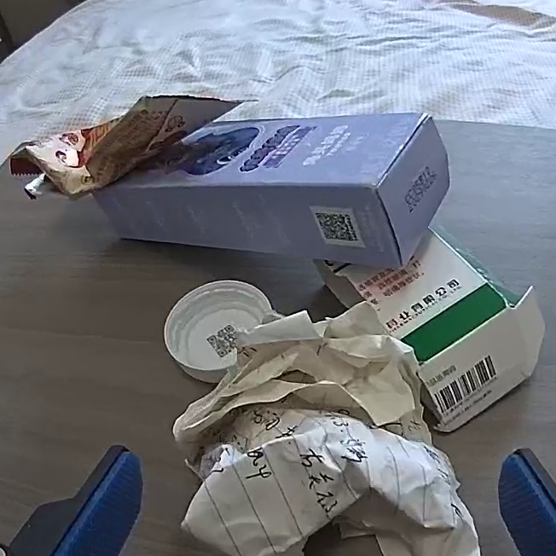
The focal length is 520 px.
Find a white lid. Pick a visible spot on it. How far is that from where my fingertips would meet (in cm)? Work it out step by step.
Where the fingertips would meet: at (326, 458), depth ~ 12.9 cm
White lid: at (204, 326), depth ~ 19.4 cm
Ahead = object depth - fingertip depth = 19.4 - 12.9 = 6.5 cm
Right of the fingertips ~ -4.5 cm
Down from the fingertips ~ -3.2 cm
Straight-line distance = sqrt(ahead**2 + right**2 + down**2) = sqrt(6.5**2 + (-4.5)**2 + (-3.2)**2) = 8.5 cm
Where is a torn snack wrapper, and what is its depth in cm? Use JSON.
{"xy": [124, 137], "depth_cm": 17.9}
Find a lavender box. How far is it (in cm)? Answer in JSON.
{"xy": [309, 188], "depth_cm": 15.0}
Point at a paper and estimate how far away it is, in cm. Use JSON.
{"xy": [313, 434], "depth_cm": 12.4}
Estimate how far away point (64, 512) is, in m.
0.085
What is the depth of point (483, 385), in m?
0.156
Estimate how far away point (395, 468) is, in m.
0.123
